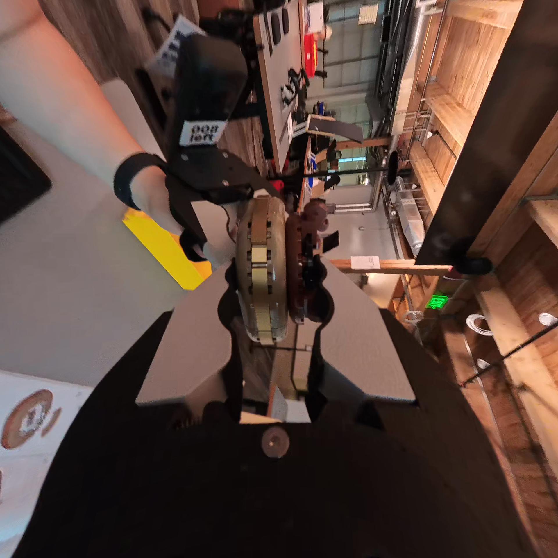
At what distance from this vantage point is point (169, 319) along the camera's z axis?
88 millimetres

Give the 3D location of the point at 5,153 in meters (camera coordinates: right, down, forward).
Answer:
(-0.346, -0.159, 0.296)

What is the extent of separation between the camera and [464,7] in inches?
142.69

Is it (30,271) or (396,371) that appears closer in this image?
(396,371)

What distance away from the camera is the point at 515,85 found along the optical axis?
187.7cm

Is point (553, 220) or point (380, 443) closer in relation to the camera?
point (380, 443)

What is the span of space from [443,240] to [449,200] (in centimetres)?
62.1

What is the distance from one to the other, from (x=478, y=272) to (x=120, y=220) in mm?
3888

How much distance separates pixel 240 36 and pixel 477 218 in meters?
3.052

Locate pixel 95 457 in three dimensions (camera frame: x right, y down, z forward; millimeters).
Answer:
(-40, 39, 51)

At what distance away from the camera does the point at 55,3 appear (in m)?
0.988

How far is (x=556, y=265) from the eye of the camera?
2.457m

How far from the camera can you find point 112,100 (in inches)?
18.08

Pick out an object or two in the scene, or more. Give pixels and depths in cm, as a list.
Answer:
- model [265, 271]: 11.9 cm

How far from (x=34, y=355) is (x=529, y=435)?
444.3cm

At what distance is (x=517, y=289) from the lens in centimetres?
296.3

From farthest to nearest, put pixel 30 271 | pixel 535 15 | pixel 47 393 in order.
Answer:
1. pixel 535 15
2. pixel 47 393
3. pixel 30 271

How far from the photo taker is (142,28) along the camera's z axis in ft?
4.669
